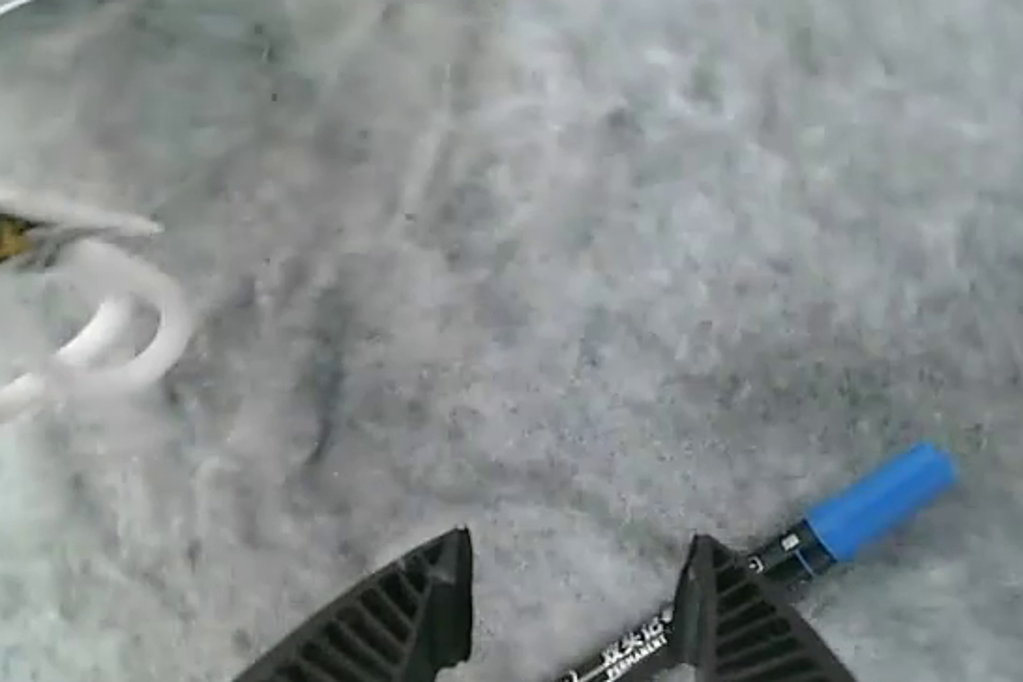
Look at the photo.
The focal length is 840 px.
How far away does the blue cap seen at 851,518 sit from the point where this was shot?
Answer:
It's about 0.16 m away.
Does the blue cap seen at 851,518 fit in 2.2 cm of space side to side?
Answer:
Yes
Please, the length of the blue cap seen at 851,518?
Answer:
It's 0.03 m long.
